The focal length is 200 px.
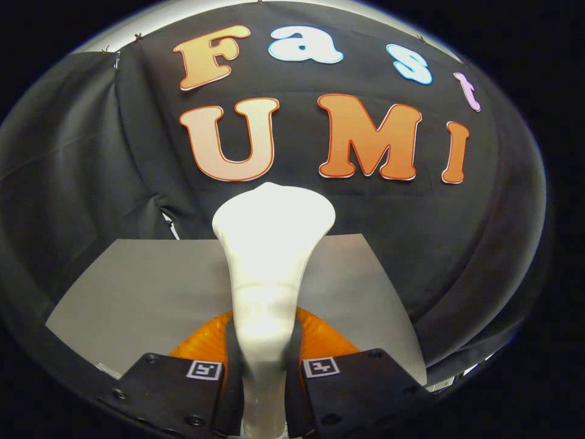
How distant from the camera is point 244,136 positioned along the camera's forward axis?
0.605 metres

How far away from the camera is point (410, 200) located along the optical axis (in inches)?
26.20

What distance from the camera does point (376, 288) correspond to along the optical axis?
237 mm

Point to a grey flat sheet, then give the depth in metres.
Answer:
[142, 293], 0.208 metres

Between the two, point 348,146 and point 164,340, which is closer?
point 164,340

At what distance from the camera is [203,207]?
0.777 metres

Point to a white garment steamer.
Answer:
(267, 256)

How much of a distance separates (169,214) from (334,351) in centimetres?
94.0

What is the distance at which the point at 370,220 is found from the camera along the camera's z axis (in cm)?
72.2

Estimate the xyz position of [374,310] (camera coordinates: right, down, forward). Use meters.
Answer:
(0.102, 0.120, 0.201)

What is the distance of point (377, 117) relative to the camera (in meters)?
0.534

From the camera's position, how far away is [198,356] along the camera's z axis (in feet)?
0.203

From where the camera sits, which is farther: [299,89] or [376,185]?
[376,185]

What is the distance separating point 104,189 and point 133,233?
10.06 inches

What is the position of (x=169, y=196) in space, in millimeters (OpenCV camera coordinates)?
(-527, -124, 745)

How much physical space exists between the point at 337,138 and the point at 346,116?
0.313 ft

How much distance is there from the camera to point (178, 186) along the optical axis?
0.739 m

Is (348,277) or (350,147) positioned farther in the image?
(350,147)

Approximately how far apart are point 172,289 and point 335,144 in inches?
24.37

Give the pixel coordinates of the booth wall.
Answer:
[69,170]
